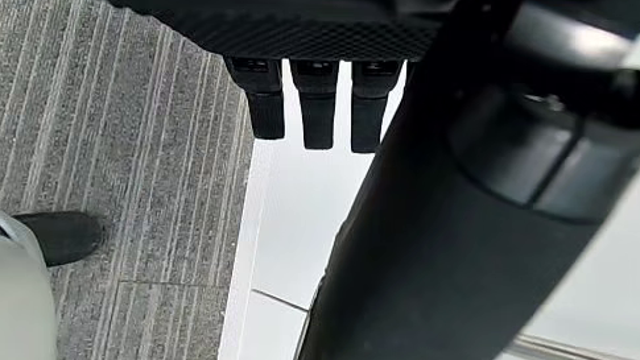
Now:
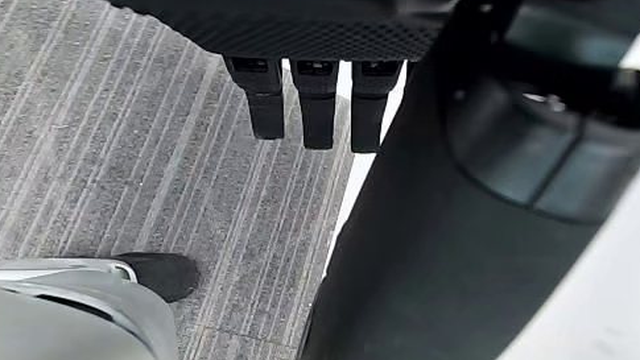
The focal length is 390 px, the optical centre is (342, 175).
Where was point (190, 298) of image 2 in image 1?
[97, 254]
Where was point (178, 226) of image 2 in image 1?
[69, 181]
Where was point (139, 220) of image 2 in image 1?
[20, 180]
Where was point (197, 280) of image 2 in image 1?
[101, 235]
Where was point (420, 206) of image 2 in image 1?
on the gripper
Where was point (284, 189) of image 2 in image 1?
[187, 130]
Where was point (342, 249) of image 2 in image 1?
on the gripper
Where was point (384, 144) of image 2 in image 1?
on the gripper
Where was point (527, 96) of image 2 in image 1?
on the gripper
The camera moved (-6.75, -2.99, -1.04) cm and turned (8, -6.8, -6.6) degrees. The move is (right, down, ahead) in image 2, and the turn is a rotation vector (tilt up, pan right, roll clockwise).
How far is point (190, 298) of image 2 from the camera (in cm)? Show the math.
Match in image 1: (97, 254)
Lens distortion: small
Corrected for the turn = (97, 254) rotated by (-8, 6.8, 6.6) degrees = (141, 280)
Shift in x = 141 - 190 = -49 px
Pixels from centre = 141 - 342 = -201 px
Depth = (focal length * move right - pixels from centre * move ahead) / shift = (390 * (-6.75) - (-201) * (-1.04)) / (-49) = (-2632.5 - 209.04) / (-49) = -2841.54 / (-49) = 58.0 cm
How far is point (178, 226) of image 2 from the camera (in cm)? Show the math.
Match in image 1: (69, 181)
Lens distortion: small
Corrected for the turn = (69, 181) rotated by (-8, 6.8, 6.6) degrees = (130, 206)
Shift in x = 130 - 178 = -48 px
Pixels from centre = 130 - 342 = -212 px
Depth = (focal length * move right - pixels from centre * move ahead) / shift = (390 * (-6.75) - (-212) * (-1.04)) / (-48) = (-2632.5 - 220.48) / (-48) = -2852.98 / (-48) = 59.4 cm
